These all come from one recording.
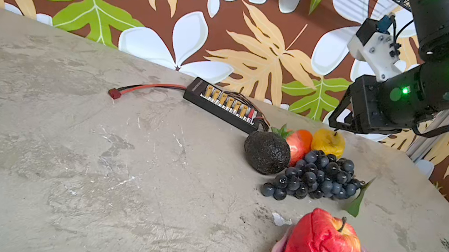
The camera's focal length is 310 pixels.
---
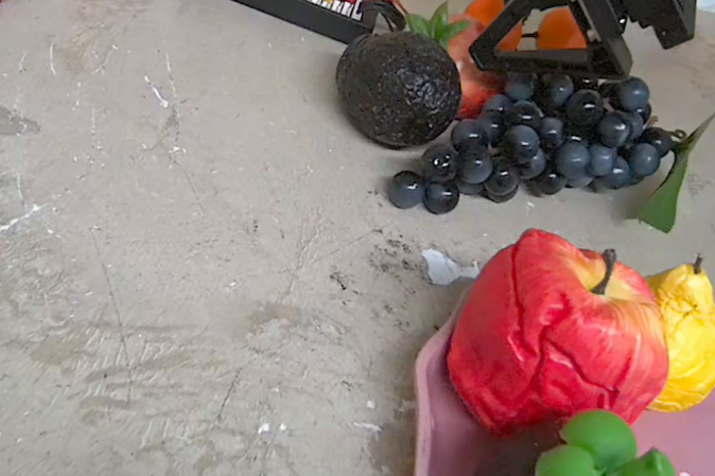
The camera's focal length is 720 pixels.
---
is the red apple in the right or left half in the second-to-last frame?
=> Right
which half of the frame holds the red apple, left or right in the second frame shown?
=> Right
